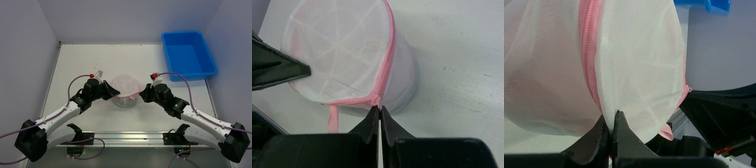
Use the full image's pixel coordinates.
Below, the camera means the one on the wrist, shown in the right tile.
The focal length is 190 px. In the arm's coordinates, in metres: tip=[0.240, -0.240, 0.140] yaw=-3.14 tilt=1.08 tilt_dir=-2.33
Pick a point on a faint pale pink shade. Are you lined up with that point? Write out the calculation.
Faint pale pink shade: at (521, 84)
Where the gripper would land if it went straight down: (529, 90)
Gap right in the image ~ -0.046 m
Gap up in the image ~ 0.022 m
Image right, in the arm's axes = (cos(yaw), sin(yaw)) = (cos(-3.14), sin(-3.14)) = (-1.000, -0.002)
Image up, in the arm's axes = (-sin(yaw), cos(yaw)) = (0.002, -1.000)
Move = gap right * image right + gap up * image up = -0.046 * (-1.000, -0.002) + 0.022 * (0.002, -1.000) = (0.046, -0.022) m
Target = tip + move = (0.240, -0.240) + (0.046, -0.022) = (0.286, -0.262) m
Length of the move = sqrt(0.046**2 + (-0.022)**2) = 0.051 m
Lined up (within 0.02 m)? 0.051 >= 0.02, so no
